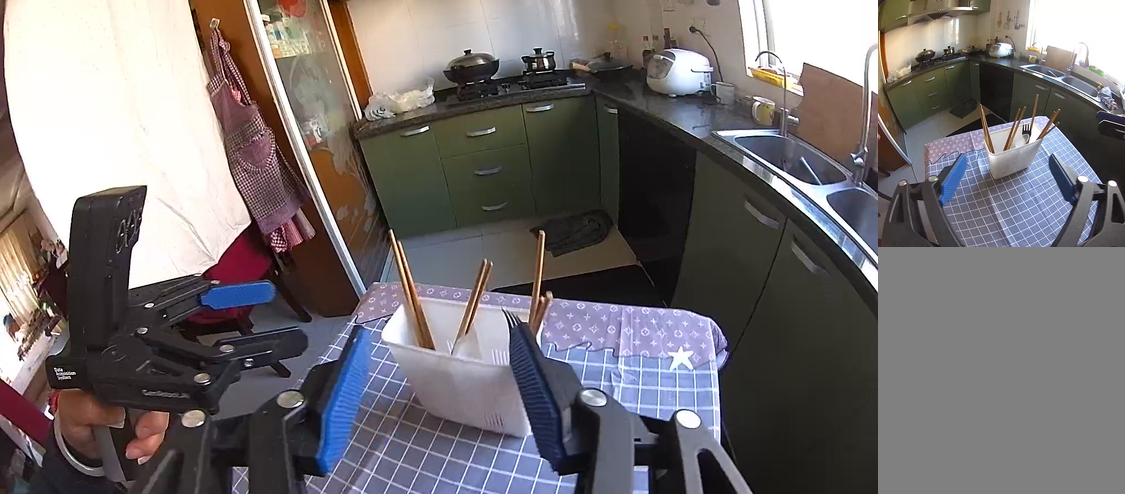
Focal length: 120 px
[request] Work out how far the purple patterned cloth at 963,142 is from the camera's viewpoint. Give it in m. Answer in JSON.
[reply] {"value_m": 0.449}
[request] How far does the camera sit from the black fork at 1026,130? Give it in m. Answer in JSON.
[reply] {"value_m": 0.310}
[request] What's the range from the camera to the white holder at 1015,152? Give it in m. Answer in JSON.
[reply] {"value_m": 0.254}
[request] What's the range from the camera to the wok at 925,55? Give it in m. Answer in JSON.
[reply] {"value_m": 1.126}
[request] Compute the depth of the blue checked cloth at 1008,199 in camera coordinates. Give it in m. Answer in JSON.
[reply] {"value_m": 0.291}
